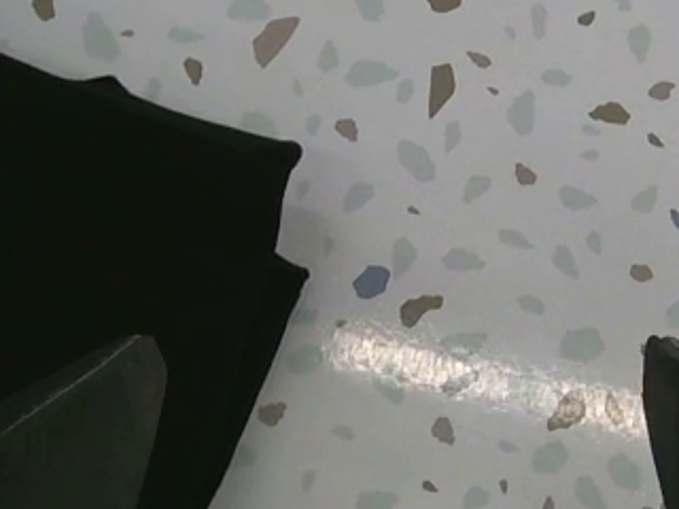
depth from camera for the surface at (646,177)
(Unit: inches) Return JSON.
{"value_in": 13.9}
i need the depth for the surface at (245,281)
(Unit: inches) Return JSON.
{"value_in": 10.7}
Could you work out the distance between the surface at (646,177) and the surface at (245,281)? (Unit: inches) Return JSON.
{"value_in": 7.4}
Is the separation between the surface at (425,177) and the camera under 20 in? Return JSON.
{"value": true}
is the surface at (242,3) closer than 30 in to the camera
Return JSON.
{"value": true}
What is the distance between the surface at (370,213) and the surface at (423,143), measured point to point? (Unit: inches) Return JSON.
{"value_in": 1.5}
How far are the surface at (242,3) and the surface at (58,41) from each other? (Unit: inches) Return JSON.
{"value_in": 3.0}
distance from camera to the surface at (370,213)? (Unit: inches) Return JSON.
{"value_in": 13.4}
